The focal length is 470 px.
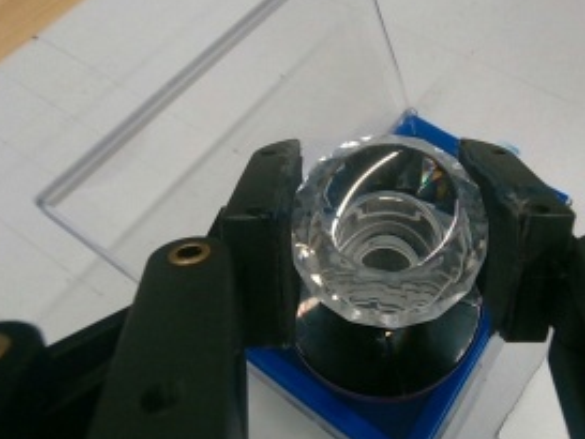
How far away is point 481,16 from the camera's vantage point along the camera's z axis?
26.2cm

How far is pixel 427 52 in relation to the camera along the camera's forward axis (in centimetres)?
25.4

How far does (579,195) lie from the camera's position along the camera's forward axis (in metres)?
0.20

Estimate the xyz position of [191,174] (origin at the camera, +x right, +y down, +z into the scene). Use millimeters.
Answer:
(-48, -22, 236)

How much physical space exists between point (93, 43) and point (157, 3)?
0.151 ft

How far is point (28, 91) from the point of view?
10.77 inches

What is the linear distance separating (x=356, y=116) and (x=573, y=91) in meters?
0.12

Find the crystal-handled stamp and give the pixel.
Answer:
(388, 234)

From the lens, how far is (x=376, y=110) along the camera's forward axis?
232 mm

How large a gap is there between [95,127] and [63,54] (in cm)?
6.1

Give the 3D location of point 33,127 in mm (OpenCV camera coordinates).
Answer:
(-134, -48, 261)

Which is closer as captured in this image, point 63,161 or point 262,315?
point 262,315

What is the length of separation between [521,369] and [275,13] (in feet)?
0.53

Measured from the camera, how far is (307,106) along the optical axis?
22.3 cm

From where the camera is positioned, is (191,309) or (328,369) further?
(328,369)

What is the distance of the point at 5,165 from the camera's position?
9.91 inches

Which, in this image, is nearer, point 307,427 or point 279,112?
point 307,427

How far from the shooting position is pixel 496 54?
0.814ft
